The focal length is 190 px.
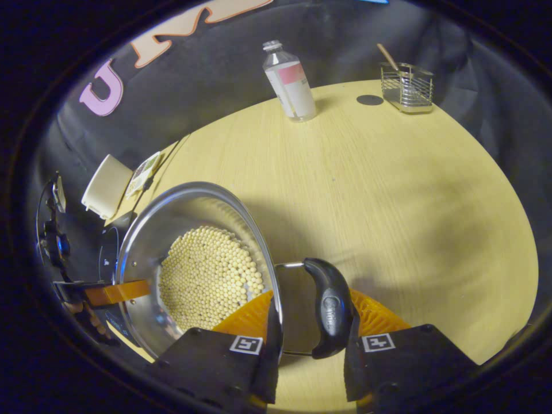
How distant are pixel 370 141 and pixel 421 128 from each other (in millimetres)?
104

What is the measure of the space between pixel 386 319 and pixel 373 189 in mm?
163

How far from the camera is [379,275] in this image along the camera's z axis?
14.4cm

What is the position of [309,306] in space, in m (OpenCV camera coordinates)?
(0.029, 0.111, 0.156)

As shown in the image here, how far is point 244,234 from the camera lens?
196 mm

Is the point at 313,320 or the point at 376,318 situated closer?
the point at 376,318

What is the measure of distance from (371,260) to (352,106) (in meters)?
0.319

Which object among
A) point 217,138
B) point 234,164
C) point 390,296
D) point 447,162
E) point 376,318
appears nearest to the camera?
point 376,318

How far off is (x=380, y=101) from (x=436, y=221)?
294mm

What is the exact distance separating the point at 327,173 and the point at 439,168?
15.5 centimetres

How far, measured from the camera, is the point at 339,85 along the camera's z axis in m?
0.355

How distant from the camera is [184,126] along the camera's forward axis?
0.480m

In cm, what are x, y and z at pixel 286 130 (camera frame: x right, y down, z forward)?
(1.3, -15.9, 31.0)

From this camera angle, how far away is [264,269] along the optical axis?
0.178 meters

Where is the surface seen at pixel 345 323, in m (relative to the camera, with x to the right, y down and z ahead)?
(0.037, 0.077, 0.081)

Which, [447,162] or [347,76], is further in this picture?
[347,76]

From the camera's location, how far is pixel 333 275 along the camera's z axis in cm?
10.6

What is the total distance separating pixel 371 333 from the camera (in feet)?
0.206

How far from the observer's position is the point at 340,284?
100 mm

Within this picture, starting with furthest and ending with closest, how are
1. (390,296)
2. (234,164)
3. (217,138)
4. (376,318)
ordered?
1. (217,138)
2. (234,164)
3. (390,296)
4. (376,318)

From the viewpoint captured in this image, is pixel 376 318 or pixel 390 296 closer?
pixel 376 318

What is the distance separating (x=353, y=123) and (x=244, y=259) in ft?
0.923

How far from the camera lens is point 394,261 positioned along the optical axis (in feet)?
0.472
